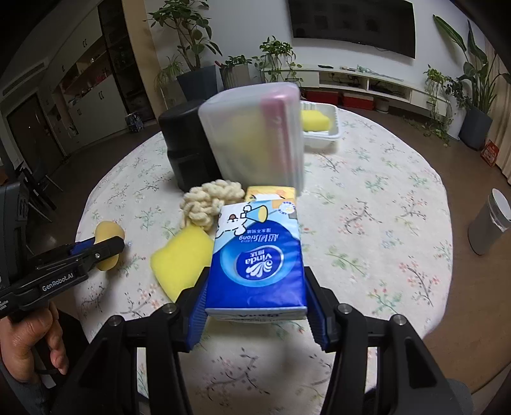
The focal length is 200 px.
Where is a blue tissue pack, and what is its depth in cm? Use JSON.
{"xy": [256, 282], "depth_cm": 9.7}
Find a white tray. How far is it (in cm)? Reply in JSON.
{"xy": [315, 139], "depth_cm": 27.4}
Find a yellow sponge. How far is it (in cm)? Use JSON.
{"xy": [178, 264], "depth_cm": 16.6}
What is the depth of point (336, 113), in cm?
33.6
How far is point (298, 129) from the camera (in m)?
0.179
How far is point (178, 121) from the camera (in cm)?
19.6
